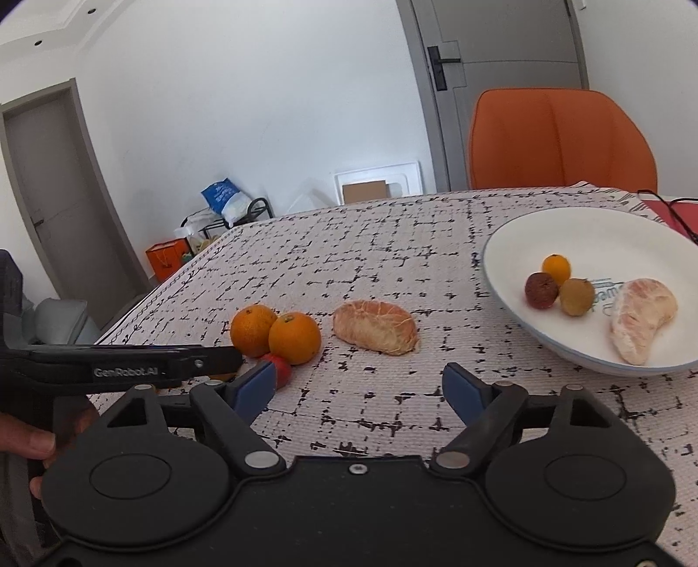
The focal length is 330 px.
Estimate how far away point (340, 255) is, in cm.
35.8
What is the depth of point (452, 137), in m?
1.461
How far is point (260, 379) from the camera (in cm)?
11.1
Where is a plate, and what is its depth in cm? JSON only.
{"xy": [609, 249], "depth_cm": 22.8}
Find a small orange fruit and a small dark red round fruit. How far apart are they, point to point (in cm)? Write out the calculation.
Small orange fruit: pixel (294, 335), depth ~ 21.9 cm
Small dark red round fruit: pixel (541, 288), depth ~ 20.0 cm
Offset across the image ~ 17.3 cm
Depth offset = 21.9 - 20.0 = 1.9 cm
Distance = sqrt(offset across the image**2 + depth offset**2) = sqrt(17.3**2 + 1.9**2) = 17.4 cm
